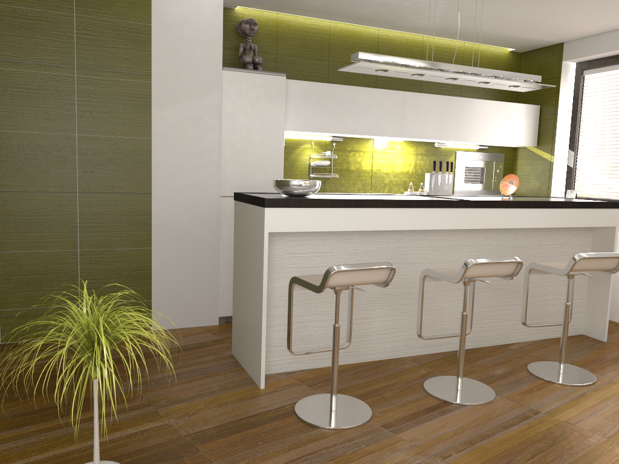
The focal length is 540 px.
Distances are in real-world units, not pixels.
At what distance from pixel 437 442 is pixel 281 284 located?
4.29 ft

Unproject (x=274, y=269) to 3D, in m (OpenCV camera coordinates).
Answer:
(-0.22, 0.23, 3.35)

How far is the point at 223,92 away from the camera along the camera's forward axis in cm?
423

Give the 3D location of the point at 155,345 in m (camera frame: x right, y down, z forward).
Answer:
(-1.12, 0.82, 3.89)

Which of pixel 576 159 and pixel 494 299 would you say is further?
pixel 576 159

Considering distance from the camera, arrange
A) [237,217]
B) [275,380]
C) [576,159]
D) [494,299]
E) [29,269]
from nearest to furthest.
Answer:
[275,380] → [237,217] → [29,269] → [494,299] → [576,159]

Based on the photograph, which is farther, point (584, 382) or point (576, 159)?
point (576, 159)

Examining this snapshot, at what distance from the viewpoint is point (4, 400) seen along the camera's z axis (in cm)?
292

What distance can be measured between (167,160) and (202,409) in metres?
2.02

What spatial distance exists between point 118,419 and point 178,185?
1.95m

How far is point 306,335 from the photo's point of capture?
3491mm

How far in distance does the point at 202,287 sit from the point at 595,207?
313 centimetres

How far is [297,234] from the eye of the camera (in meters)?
3.38

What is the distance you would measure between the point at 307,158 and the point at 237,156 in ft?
3.07

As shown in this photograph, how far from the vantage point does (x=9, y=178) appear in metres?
3.71

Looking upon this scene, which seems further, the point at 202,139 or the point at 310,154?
the point at 310,154

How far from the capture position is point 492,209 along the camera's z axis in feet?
12.2

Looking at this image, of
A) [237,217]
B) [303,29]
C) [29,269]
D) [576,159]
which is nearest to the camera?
[237,217]

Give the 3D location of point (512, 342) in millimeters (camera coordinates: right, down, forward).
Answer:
(1596, 873, 4219)

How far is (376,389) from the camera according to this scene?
324 cm

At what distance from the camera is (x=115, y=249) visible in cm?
405

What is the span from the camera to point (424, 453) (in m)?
2.52

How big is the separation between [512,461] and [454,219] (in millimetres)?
1604
